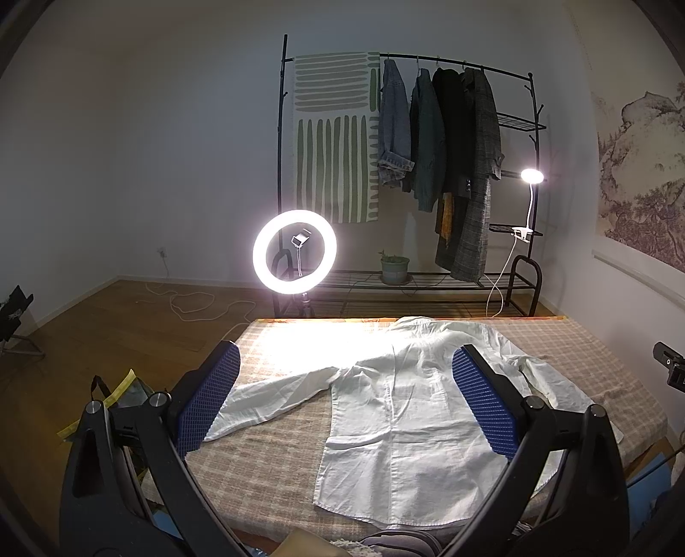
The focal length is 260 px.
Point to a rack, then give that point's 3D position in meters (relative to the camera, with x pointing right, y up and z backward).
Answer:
(428, 58), at (0.385, 1.003, -0.884)

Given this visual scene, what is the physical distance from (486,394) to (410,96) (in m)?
1.230

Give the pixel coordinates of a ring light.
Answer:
[294,251]

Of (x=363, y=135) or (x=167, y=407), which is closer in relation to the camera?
(x=167, y=407)

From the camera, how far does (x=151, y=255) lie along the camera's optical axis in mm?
1867

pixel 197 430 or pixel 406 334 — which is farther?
pixel 406 334

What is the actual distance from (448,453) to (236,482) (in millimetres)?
340

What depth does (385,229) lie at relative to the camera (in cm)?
157.7

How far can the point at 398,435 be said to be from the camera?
0.382 metres

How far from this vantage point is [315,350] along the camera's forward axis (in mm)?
644

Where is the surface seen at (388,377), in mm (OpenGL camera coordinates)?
(90, -219, -520)

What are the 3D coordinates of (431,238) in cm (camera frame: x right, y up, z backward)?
(53.3, 21.3, -157.5)

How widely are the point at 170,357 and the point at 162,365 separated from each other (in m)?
0.077

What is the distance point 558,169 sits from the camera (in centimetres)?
119.4

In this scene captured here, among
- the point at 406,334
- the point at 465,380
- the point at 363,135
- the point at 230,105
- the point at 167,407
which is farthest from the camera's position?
the point at 230,105

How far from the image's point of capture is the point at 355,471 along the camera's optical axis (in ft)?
1.047

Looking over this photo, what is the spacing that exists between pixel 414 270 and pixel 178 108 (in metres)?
2.124

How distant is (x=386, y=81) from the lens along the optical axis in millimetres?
840

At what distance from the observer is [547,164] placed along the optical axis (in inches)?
49.99
